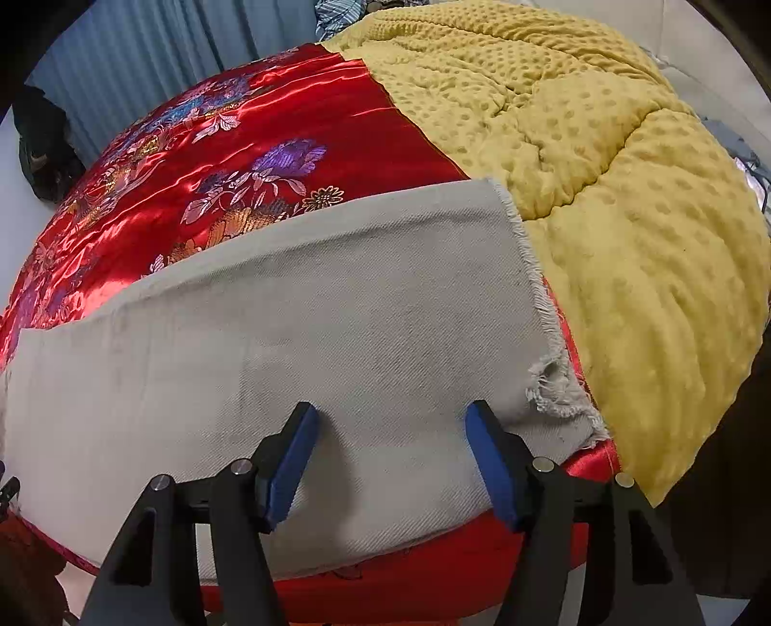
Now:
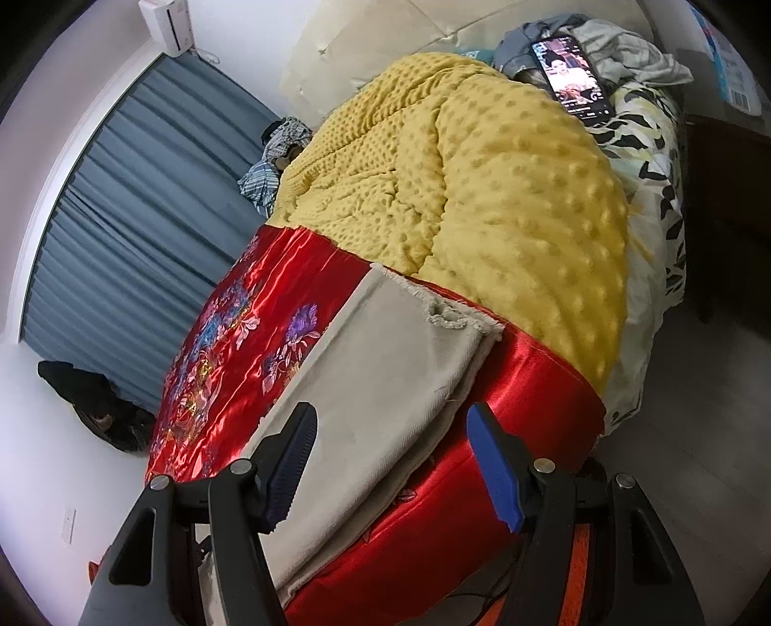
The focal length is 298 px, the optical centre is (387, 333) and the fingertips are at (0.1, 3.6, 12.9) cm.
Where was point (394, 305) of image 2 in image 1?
[493, 279]
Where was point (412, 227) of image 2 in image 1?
[532, 167]
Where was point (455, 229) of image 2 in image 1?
[607, 238]
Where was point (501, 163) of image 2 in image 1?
[716, 249]
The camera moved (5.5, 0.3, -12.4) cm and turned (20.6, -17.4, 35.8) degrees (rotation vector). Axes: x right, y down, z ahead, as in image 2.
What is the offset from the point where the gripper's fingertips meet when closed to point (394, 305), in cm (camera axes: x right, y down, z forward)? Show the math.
Same point in image 1: (493, 279)
Lens distortion: small
Without the rotation = (493, 279) rotated by (-20.6, 17.4, -35.8) degrees = (571, 293)
Shift in x = 571 - 394 = 177 px
Pixels from centre = 571 - 387 = 184 px
Depth = (focal length × move right - pixels from centre × move ahead) / shift = (298 × 5.5 - 184 × (-12.4)) / 177 = (1639 - (-2281.6)) / 177 = 3920.6 / 177 = 22.2 cm
Right of the camera = (x - centre x) × depth / focal length = (394 - 387) × 22.2 / 298 = 0.5 cm
Down from the camera = (y - centre y) × depth / focal length = (305 - 333) × 22.2 / 298 = -2.1 cm
From the fingertips = (right, down, depth) - fingertips = (0.5, -2.1, 22.2) - (0.1, 3.6, 12.9) = (0.4, -5.7, 9.3) cm
Is that point where the fingertips would close? no
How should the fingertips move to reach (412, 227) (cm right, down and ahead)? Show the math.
Same point in image 1: (532, 167)
Lens distortion: significant, but it mostly cancels in the depth
Without the rotation = (532, 167) rotated by (-20.6, 17.4, -35.8) degrees = (521, 195)
Shift in x = 521 - 412 = 109 px
Pixels from centre = 521 - 387 = 134 px
Depth = (focal length × move right - pixels from centre × move ahead) / shift = (298 × 5.5 - 134 × (-12.4)) / 109 = (1639 - (-1661.6)) / 109 = 3300.6 / 109 = 30.3 cm
Right of the camera ≈ 2.6 cm
Down from the camera ≈ -11.4 cm
From the fingertips = (right, down, depth) - fingertips = (2.6, -11.4, 30.3) - (0.1, 3.6, 12.9) = (2.5, -15.0, 17.4) cm
Is that point where the fingertips would close? no
